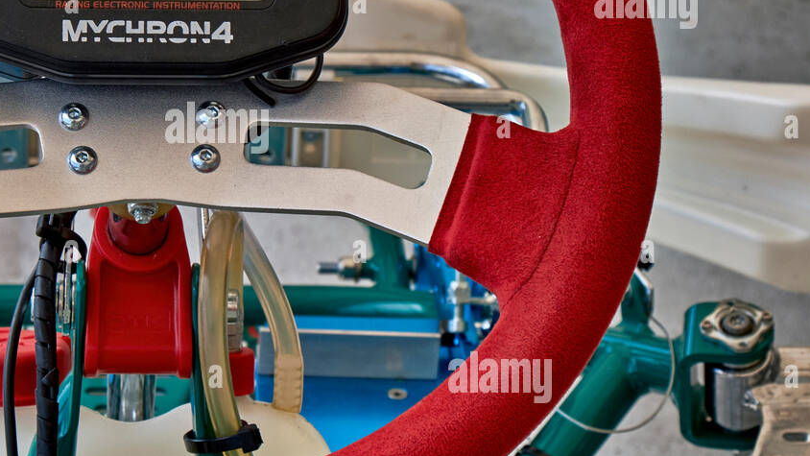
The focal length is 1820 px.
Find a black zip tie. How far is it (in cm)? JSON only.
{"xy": [227, 442], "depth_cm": 71.9}
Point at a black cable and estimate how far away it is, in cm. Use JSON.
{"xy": [43, 348], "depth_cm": 69.9}
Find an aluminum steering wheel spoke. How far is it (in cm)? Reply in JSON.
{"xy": [142, 155], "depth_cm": 64.7}
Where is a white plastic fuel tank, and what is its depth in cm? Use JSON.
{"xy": [96, 432], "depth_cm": 78.7}
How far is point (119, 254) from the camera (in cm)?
74.5
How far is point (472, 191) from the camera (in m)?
0.635
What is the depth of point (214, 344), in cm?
72.5
